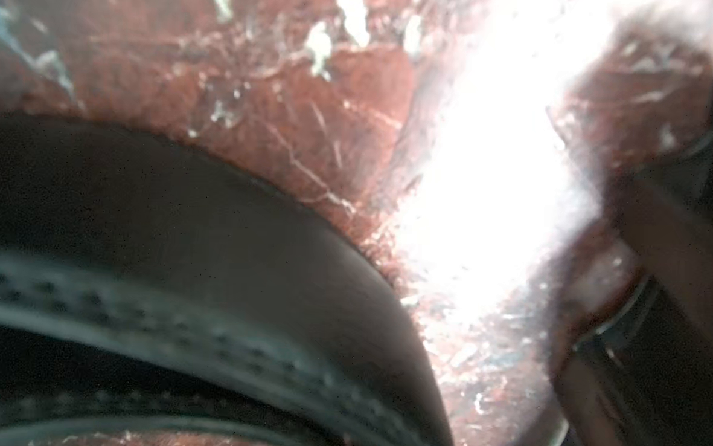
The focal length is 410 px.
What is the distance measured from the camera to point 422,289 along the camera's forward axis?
8.9cm

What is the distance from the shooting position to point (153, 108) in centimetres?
6.4

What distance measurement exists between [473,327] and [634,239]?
0.037 meters

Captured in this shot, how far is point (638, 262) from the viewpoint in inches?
3.34

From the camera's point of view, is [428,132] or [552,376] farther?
[552,376]

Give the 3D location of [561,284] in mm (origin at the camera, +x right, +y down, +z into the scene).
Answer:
(43, 12, 88)

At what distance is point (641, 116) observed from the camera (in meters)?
0.067

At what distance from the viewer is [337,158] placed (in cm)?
7.0

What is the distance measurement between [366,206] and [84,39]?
5.1 cm

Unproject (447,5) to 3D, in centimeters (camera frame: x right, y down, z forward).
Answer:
(1.3, -2.8, 5.7)

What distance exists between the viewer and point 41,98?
63mm

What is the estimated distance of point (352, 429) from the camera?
6.2 centimetres

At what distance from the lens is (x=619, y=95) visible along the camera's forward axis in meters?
0.065

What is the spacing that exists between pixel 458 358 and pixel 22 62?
0.339 feet

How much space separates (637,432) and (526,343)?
2.5 cm

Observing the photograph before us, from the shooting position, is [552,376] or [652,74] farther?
[552,376]

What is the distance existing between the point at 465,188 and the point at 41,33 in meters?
0.072

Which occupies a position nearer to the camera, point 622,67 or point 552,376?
point 622,67

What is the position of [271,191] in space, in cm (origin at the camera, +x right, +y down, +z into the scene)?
(-1.5, -0.5, 7.0)

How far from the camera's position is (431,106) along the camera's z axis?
0.065 meters

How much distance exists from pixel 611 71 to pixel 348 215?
4.7cm
